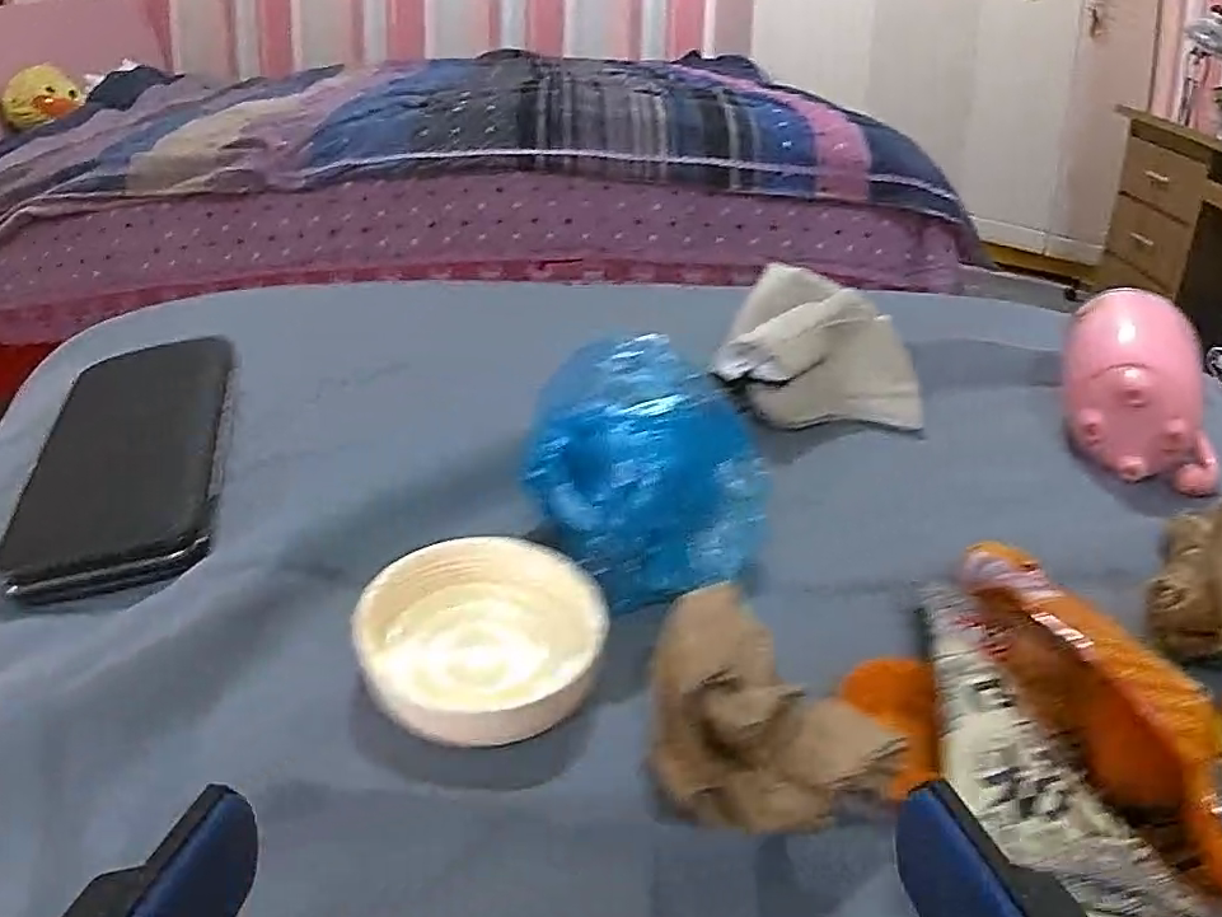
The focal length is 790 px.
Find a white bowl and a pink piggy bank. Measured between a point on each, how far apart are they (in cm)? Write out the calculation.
White bowl: at (480, 639), depth ≈ 20.1 cm
Pink piggy bank: at (1136, 386), depth ≈ 26.4 cm
Difference across the image ≈ 28.0 cm
Depth difference = 26.4 − 20.1 = 6.3 cm
Total distance = √(difference across the image² + depth difference²) = √(28.0² + 6.3²) = 28.7 cm
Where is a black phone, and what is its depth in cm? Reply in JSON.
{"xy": [121, 469], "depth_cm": 24.7}
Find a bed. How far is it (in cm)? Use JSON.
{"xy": [420, 171], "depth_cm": 100.4}
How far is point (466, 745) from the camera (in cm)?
18.1
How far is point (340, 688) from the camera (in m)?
0.193
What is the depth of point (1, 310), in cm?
106.7
